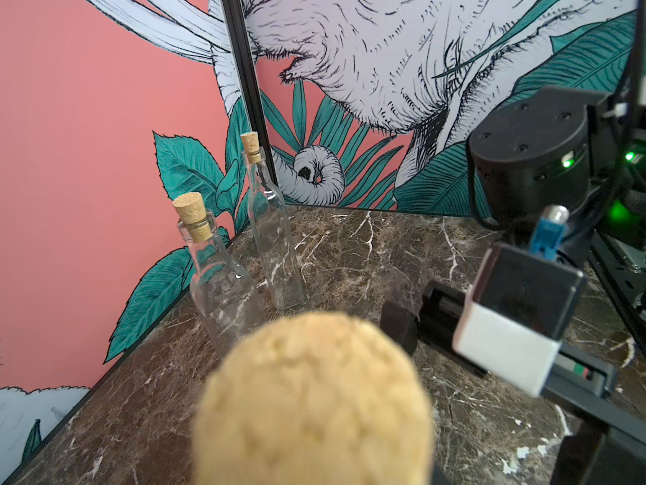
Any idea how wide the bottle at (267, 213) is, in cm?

5.6cm

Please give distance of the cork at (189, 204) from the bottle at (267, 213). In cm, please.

18.0cm

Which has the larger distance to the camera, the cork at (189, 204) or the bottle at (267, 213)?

the bottle

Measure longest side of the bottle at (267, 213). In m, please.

0.269m

